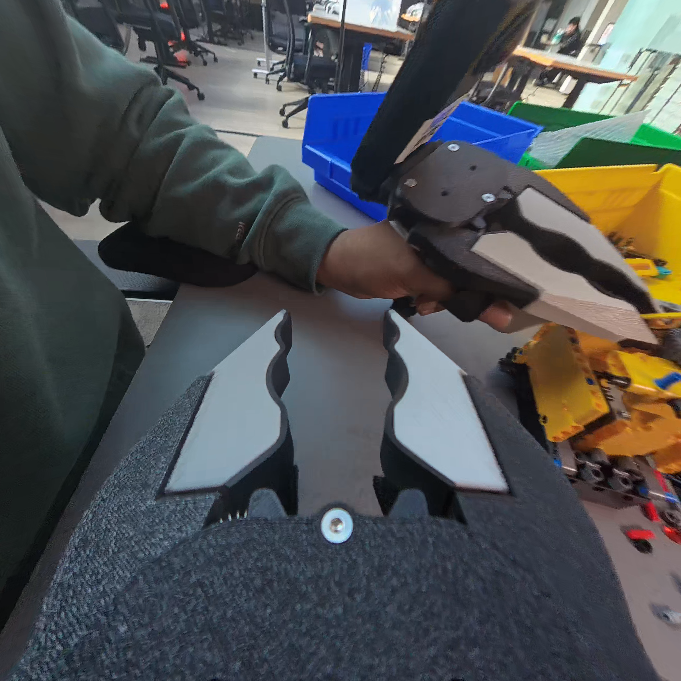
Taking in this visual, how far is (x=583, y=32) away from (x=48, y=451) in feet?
23.819

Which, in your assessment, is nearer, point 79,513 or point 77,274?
point 79,513

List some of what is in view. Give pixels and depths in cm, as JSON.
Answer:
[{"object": "yellow bin", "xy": [608, 199], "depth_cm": 37.0}, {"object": "green bin", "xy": [597, 151], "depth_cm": 44.0}, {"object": "blue bin", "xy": [339, 136], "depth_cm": 43.6}, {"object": "green sleeve", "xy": [166, 177], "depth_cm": 25.4}, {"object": "yellow brick model", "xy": [589, 398], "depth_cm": 15.3}]

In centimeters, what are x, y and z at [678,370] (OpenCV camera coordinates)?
(16.4, 1.5, 13.8)

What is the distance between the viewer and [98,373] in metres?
0.172

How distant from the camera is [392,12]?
6.637 feet

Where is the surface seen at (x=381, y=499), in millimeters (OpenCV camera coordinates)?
(25, 97, 174)

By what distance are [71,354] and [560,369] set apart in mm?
291

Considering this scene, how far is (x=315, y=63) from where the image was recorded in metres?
2.419

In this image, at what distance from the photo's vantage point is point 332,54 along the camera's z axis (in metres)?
2.654

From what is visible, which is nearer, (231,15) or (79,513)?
(79,513)

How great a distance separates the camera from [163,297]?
31.5 centimetres

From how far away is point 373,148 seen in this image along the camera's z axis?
6.24 inches

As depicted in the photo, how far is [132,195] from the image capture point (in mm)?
264

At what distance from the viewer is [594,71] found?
2.197 m

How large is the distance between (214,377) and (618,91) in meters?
6.407

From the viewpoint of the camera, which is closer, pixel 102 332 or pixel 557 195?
pixel 557 195

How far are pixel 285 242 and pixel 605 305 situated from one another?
229 mm
